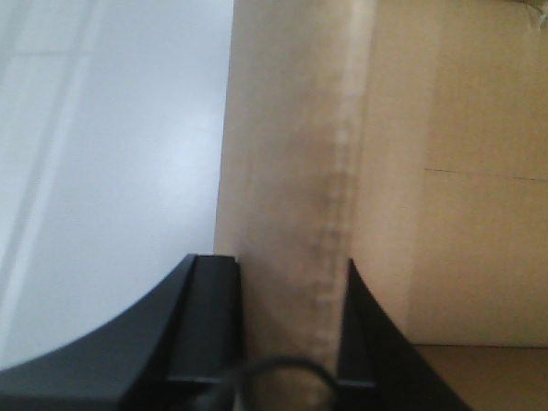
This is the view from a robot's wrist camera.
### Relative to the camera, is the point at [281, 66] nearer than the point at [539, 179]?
yes

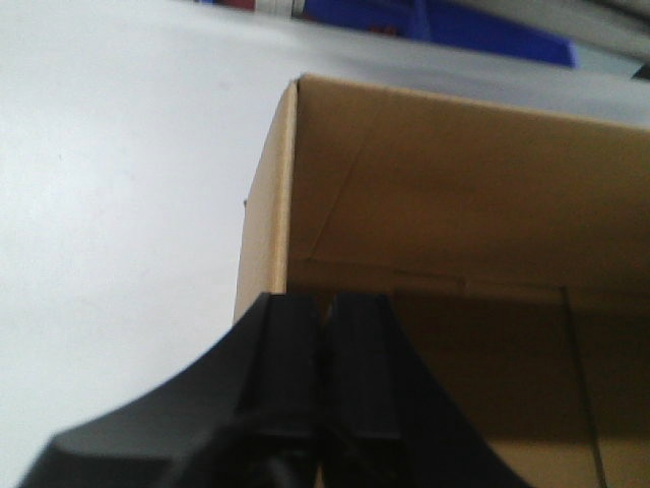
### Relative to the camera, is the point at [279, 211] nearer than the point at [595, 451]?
yes

